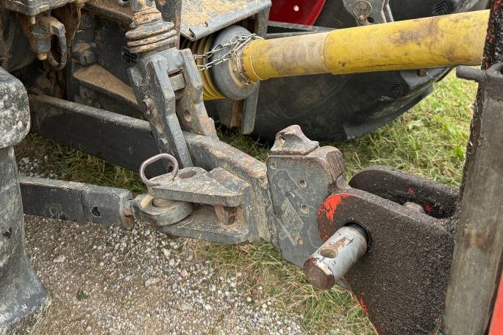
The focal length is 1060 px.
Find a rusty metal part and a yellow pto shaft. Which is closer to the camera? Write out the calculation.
Rusty metal part: at (488, 196), depth ≈ 114.2 cm
Yellow pto shaft: at (369, 48), depth ≈ 169.7 cm
Comparison: 114.2 < 169.7
Answer: rusty metal part
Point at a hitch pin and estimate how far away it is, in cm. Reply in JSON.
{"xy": [335, 257], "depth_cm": 134.6}
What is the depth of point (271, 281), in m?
2.199
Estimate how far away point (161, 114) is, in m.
1.759
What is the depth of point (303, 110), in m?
2.484
